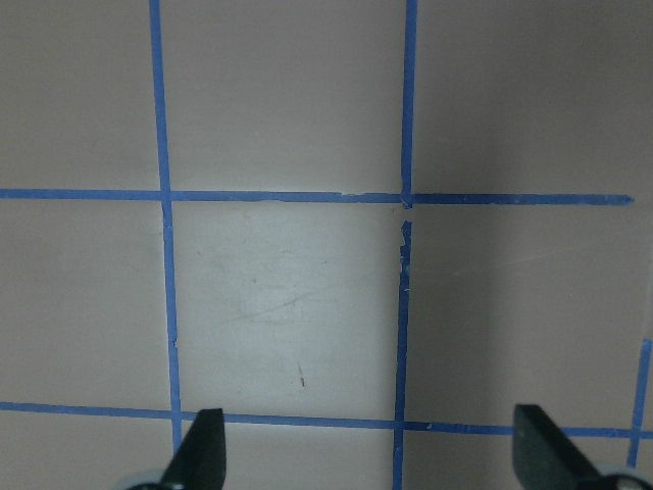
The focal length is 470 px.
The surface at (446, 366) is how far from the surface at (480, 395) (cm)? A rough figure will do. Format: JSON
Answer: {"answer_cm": 5}
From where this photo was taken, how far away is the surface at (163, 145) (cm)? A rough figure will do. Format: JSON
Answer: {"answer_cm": 46}
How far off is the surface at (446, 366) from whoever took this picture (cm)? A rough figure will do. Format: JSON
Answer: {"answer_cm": 48}
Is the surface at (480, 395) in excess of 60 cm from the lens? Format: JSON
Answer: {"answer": false}
